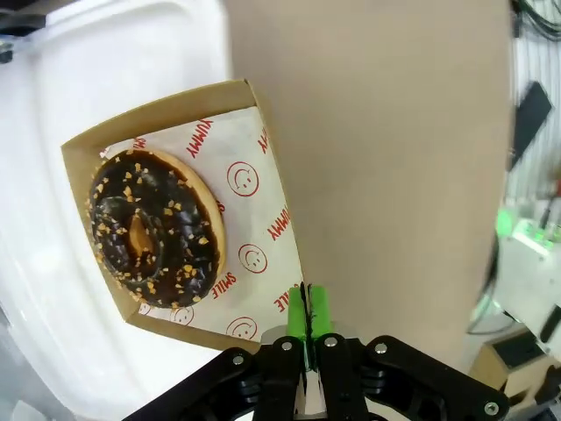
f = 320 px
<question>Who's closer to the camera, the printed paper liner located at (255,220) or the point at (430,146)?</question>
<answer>printed paper liner located at (255,220)</answer>
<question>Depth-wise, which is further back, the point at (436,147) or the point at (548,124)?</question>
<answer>point at (548,124)</answer>
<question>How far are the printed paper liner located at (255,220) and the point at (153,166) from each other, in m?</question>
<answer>0.054</answer>
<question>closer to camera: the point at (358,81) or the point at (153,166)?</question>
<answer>point at (153,166)</answer>
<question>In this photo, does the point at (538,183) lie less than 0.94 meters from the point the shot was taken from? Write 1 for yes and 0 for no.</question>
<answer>1</answer>
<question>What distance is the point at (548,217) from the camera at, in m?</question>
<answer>0.403</answer>
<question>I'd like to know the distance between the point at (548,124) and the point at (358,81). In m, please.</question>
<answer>0.422</answer>
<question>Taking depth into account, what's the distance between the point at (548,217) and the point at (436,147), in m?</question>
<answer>0.369</answer>
